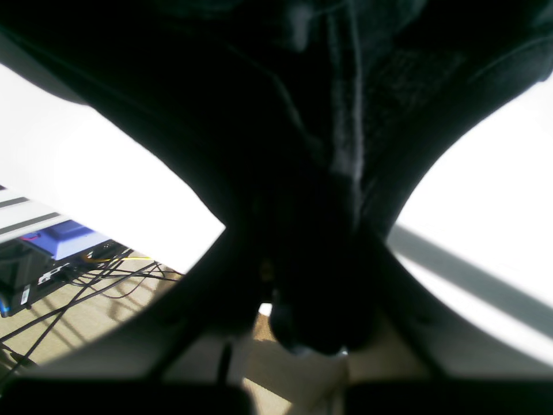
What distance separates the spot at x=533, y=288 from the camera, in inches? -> 7.0 in
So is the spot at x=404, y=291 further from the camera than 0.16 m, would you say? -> no
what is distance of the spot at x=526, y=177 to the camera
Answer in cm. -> 16.0 cm
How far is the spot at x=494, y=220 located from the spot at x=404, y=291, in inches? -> 5.6 in
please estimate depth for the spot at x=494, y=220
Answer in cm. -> 17.1 cm
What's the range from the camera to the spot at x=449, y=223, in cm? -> 17.7 cm
